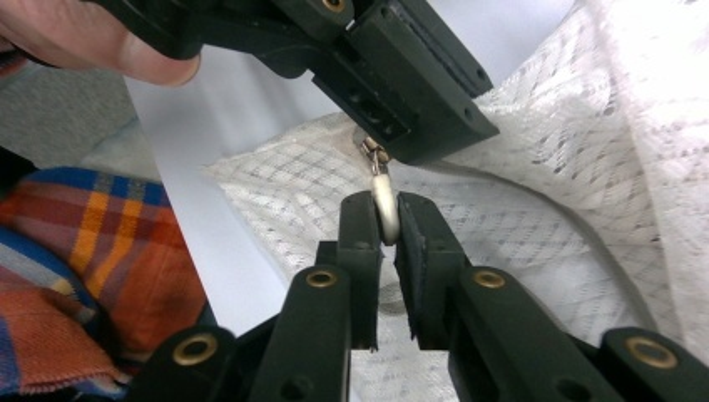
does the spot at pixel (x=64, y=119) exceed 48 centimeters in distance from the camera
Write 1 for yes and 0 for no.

1

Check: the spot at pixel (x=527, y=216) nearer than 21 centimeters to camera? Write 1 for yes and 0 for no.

1

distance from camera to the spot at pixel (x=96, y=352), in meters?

0.167 meters.

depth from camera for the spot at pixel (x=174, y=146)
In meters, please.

I'd estimate 0.175 meters.

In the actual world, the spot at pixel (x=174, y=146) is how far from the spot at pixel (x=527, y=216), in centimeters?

Estimated: 16.0 centimeters.

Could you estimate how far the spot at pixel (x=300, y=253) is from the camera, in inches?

5.9 inches from the camera.

